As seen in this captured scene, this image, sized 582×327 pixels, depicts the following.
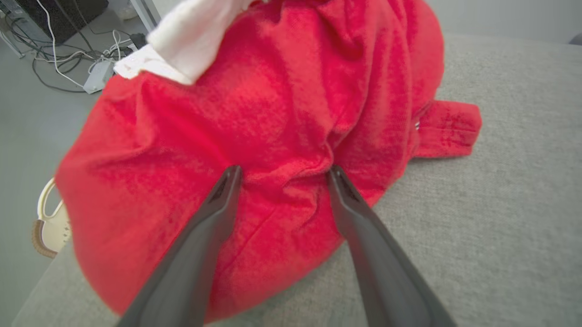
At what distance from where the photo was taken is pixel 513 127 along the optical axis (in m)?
0.13

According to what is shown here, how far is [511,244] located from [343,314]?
0.08 metres

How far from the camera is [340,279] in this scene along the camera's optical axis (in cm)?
10.2

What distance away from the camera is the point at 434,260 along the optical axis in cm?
9.9

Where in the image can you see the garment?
(273,113)

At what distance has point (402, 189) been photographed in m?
0.12

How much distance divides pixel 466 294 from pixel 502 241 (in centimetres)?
3.2

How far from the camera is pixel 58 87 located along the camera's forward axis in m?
0.96

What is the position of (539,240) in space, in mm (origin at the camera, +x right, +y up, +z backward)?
(115, -31, -96)

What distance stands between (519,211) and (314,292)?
0.354 ft

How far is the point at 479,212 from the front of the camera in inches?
4.22

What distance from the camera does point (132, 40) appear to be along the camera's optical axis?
97.0 cm

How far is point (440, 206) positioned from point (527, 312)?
53mm

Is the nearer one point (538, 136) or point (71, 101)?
point (538, 136)

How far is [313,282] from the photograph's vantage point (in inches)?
4.04

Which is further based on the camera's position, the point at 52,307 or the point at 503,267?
the point at 52,307

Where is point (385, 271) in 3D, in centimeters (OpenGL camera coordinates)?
(2.6, -2.7, -6.2)
